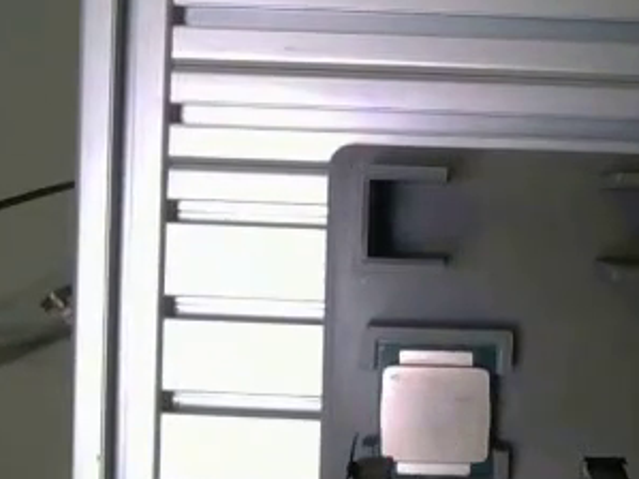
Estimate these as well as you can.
open gripper how much for the small square silver-topped cpu? (Unit: millimeters)
42
